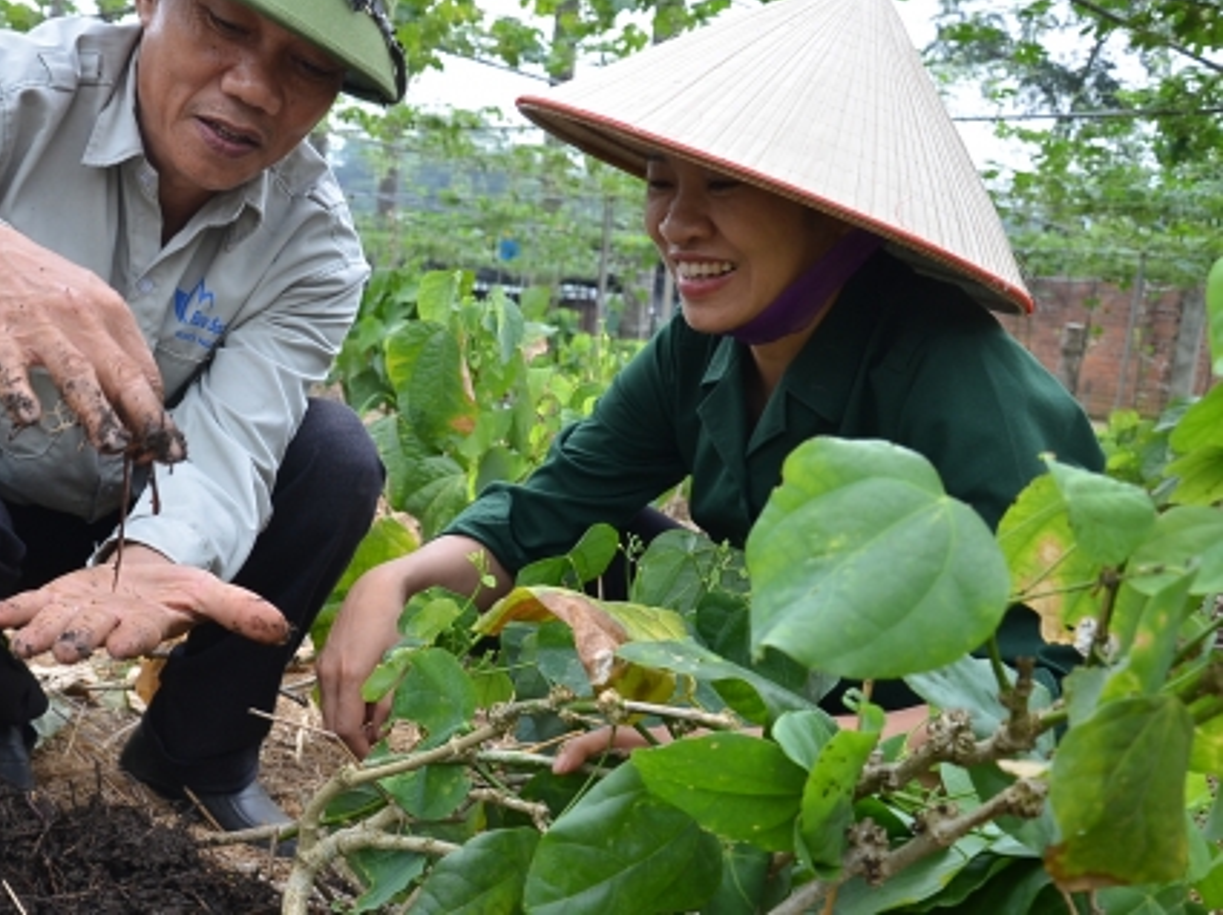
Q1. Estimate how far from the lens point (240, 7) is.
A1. 1.99 metres

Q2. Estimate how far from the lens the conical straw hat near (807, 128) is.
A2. 1.76 metres

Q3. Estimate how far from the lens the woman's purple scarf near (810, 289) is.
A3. 1.89 metres

